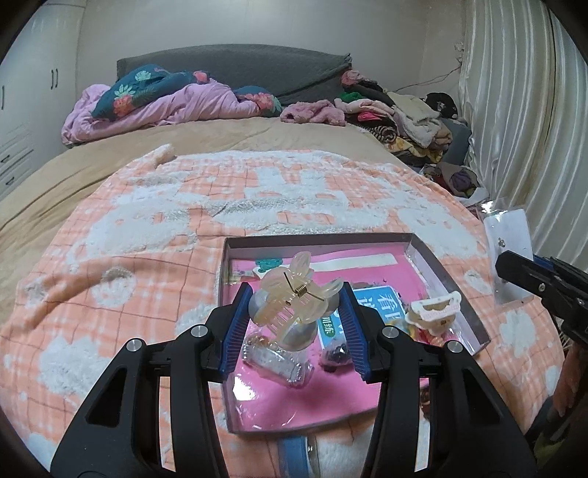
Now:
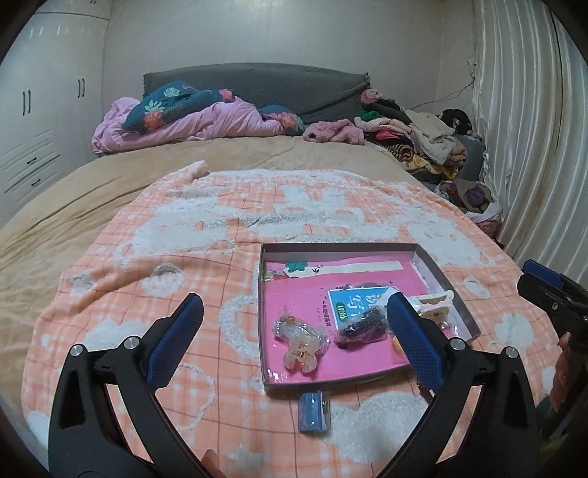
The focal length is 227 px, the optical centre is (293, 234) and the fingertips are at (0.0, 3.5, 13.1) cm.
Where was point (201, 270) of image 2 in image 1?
[155, 273]
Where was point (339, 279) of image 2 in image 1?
[321, 279]
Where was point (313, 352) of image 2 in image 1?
[292, 382]
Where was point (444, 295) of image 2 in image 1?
[451, 298]
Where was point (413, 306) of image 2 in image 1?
[417, 313]
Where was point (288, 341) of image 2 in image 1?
[259, 369]
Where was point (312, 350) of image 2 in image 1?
[290, 380]
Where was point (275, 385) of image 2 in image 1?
[245, 432]
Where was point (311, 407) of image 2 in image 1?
[294, 456]
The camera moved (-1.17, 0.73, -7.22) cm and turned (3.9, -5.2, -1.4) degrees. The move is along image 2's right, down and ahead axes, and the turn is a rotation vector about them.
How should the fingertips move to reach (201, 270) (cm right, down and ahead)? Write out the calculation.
Same point in image 1: (155, 273)
Lens distortion: too large to triangulate
Depth ≈ 33.4 cm
Right of the camera ≈ -14.5 cm
Down from the camera ≈ 5.7 cm
Offset = (right, down, depth) − fingertips = (-14.5, 5.7, 33.4) − (0.0, 3.5, 13.1) = (-14.5, 2.2, 20.3) cm
Between the fingers? no
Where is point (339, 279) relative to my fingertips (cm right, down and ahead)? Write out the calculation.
Same point in image 1: (321, 279)
Lens distortion: small
With the camera's turn undone = (321, 279) rotated by (-3.9, 5.2, 1.4) degrees = (342, 297)
Disparity in y = 297 − 279 = 18 px
Pixels from centre = 297 − 234 = 63 px
Depth = (focal length × move down − pixels from centre × move ahead) / disparity = (227 × 0.73 − 63 × (-7.22)) / 18 = (165.71 − (-454.86)) / 18 = 620.57 / 18 = 34.5 cm
Right of the camera ≈ 7.1 cm
Down from the camera ≈ 7.1 cm
Offset = (right, down, depth) − fingertips = (7.1, 7.1, 34.5) − (0.0, 3.5, 13.1) = (7.1, 3.6, 21.4) cm
Between the fingers? no
